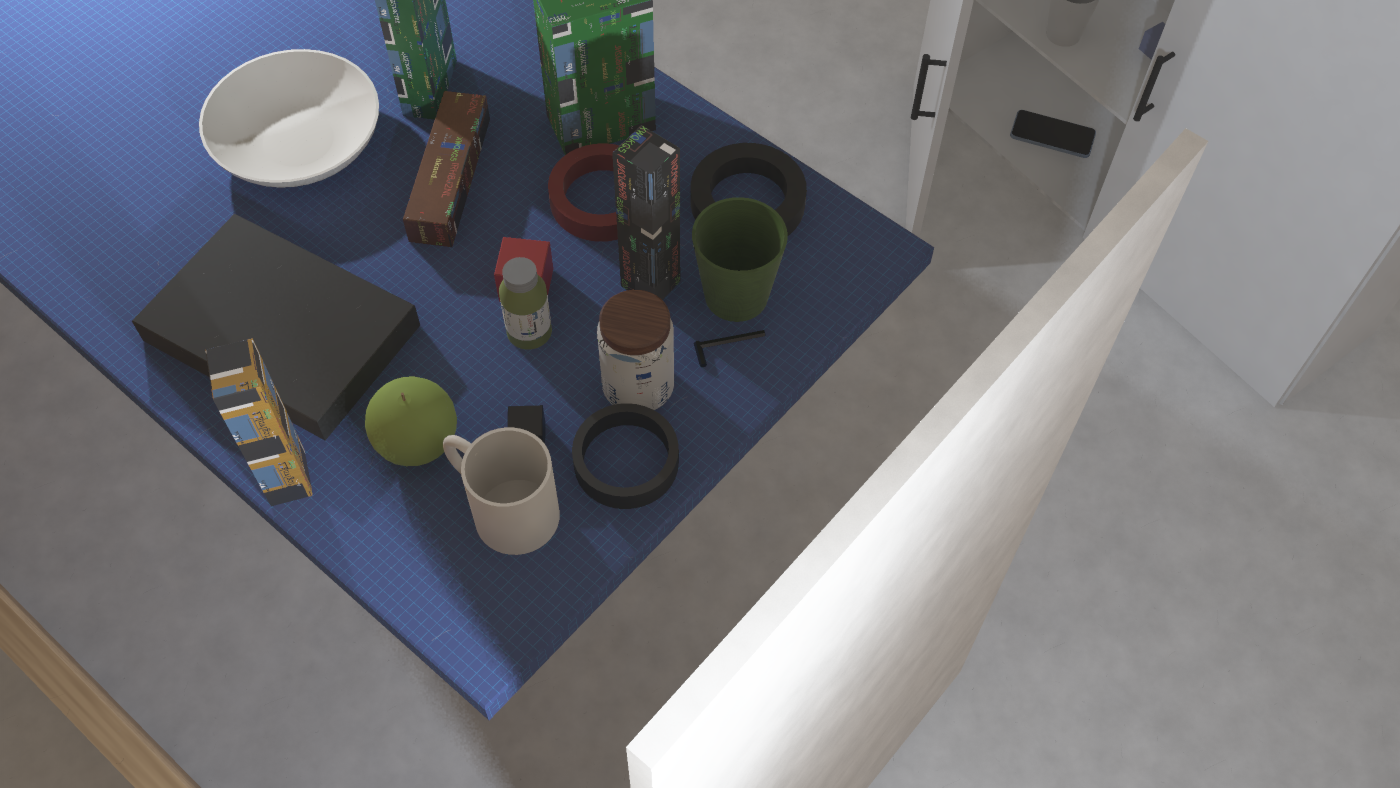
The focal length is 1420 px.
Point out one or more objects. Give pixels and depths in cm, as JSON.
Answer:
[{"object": "cup", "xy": [738, 248], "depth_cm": 134.9}]

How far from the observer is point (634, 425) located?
1.28m

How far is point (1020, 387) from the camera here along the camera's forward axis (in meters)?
1.06

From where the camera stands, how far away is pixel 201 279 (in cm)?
132.3

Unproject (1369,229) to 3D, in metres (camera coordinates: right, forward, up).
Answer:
(0.912, 1.939, 0.224)

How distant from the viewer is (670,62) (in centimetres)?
268.2

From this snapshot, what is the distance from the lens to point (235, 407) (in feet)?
3.62

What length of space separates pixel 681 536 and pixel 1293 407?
1014 mm

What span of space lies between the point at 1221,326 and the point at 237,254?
1.60 metres

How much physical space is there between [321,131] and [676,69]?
1308mm

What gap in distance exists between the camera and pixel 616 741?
200.1 cm

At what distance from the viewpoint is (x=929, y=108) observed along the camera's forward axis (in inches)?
88.74

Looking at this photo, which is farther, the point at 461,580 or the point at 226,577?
the point at 226,577

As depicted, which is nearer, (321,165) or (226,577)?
(321,165)

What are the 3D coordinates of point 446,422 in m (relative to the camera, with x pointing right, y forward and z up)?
(-0.218, 1.224, -0.025)

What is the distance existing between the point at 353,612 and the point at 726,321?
100.3cm

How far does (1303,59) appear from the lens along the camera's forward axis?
1.88m

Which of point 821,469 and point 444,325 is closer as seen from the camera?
point 444,325
